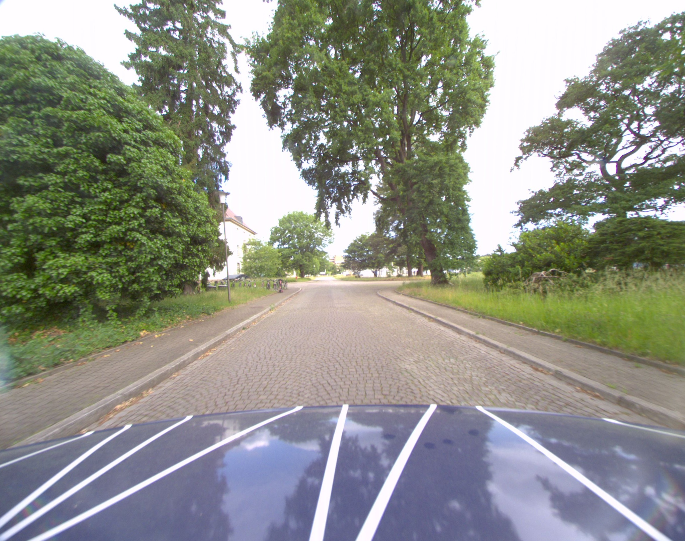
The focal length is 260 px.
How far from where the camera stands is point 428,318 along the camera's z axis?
8742 mm

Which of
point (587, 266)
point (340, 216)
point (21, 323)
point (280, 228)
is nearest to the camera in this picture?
point (21, 323)

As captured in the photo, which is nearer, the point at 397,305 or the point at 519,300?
the point at 519,300

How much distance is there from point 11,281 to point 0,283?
223 mm

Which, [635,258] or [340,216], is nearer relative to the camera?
[635,258]

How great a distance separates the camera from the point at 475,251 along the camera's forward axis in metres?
20.1

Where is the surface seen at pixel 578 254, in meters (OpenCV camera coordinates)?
(10.63, -0.73, 11.55)

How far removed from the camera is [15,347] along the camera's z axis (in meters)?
5.19

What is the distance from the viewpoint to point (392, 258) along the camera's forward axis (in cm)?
5042

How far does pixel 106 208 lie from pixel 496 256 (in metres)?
16.0

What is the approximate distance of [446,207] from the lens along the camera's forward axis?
17003 millimetres

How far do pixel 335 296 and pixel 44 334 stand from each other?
13839mm

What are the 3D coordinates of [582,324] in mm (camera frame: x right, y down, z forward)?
(5118, 1164, 5455)

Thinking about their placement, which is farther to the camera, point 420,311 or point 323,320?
point 420,311

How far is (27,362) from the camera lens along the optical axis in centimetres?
445

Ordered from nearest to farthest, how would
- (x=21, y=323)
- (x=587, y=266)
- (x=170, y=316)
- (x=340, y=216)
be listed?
(x=21, y=323)
(x=170, y=316)
(x=587, y=266)
(x=340, y=216)

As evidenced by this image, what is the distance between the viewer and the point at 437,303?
1162 centimetres

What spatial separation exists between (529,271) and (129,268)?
15.1 meters

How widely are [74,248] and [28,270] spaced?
1.47 m

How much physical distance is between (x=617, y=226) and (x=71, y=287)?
20.4 m

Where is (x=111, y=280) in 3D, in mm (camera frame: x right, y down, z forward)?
(-5330, 229, 6095)

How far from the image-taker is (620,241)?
1046cm

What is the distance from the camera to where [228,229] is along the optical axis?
48110 mm
